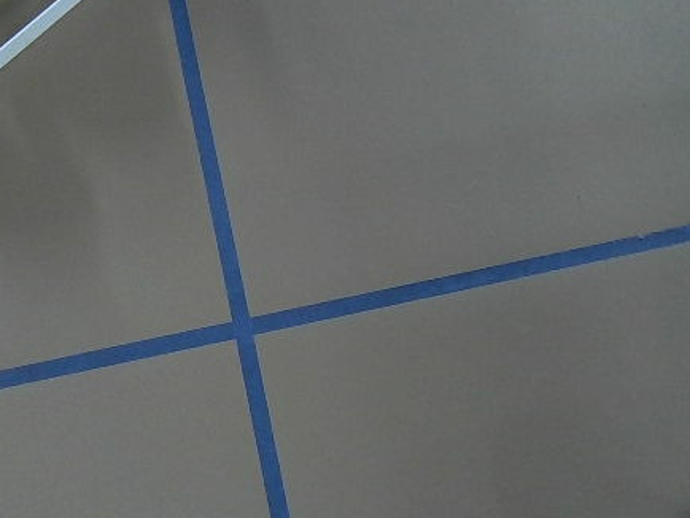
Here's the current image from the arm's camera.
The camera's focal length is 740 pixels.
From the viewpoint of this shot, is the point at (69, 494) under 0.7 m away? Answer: yes
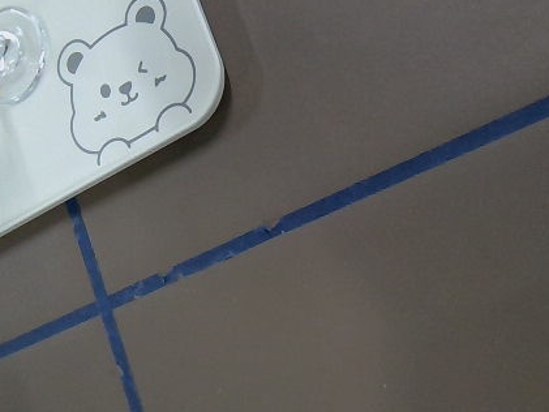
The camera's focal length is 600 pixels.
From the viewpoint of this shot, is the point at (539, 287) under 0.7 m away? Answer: yes
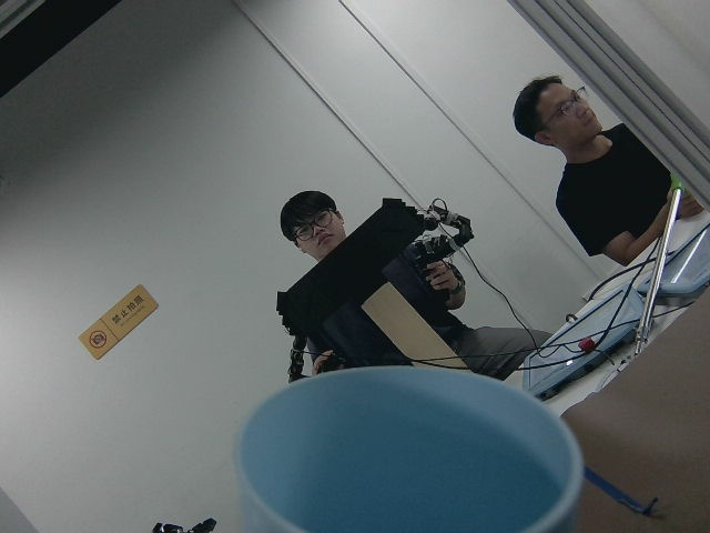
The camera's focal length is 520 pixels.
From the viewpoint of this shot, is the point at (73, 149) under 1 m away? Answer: no
